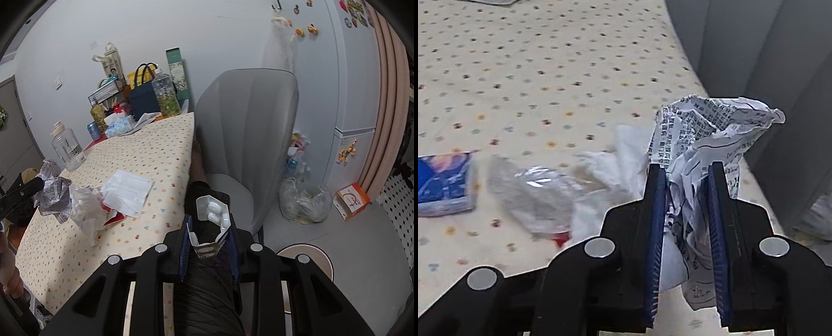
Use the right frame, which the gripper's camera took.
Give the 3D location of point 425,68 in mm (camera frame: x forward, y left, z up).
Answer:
(409, 246, 105)

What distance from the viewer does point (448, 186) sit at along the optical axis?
0.884 ft

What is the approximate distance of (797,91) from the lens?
599mm

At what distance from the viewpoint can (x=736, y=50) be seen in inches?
26.51

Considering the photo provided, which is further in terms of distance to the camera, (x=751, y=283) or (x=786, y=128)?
(x=786, y=128)

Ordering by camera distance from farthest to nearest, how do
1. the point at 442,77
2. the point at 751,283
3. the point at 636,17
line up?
the point at 636,17
the point at 442,77
the point at 751,283

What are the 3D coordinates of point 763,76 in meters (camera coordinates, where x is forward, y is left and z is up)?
(0.650, -0.252, 0.162)

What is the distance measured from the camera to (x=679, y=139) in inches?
5.07

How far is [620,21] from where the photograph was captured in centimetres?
54.0

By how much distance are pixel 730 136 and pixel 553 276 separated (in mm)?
81

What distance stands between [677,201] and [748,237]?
1.46 inches

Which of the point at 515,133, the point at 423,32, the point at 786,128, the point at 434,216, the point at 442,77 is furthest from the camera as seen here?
the point at 786,128

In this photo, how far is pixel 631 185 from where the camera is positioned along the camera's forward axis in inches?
10.44

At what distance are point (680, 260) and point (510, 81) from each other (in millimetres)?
344

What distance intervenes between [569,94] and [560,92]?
1.1cm

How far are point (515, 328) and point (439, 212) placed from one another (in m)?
0.231

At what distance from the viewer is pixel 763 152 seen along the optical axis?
68.9cm

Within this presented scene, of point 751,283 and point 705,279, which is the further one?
point 705,279

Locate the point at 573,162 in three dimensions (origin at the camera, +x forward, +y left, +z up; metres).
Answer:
(0.336, 0.045, 0.004)

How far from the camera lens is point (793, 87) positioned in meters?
0.602

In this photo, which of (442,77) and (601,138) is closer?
(601,138)

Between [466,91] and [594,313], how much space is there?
0.367 meters

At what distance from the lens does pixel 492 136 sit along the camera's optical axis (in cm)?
34.6
